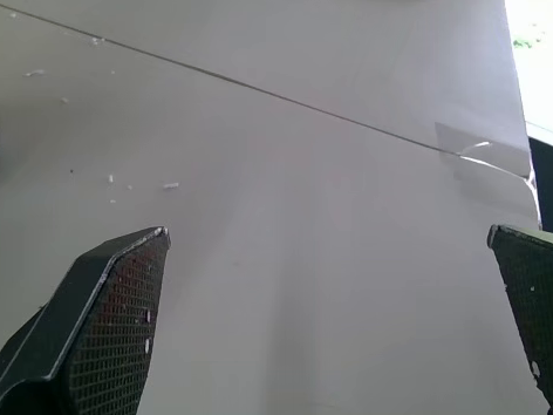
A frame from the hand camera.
Operator: quick q: the spot at (505, 243) farther from cam than the spot at (272, 385)?
Robot: No.
Operator: How far away does the spot at (312, 382) sit from the point where this was shot?
Robot: About 0.196 metres.
Operator: i need the depth for the spot at (524, 203)
Robot: About 0.319 metres.
Operator: Is the spot at (261, 194) set back farther from the camera than the spot at (410, 107)?
Robot: No.
Operator: Find the distance between the spot at (443, 133) and the camera.
Robot: About 0.345 metres.
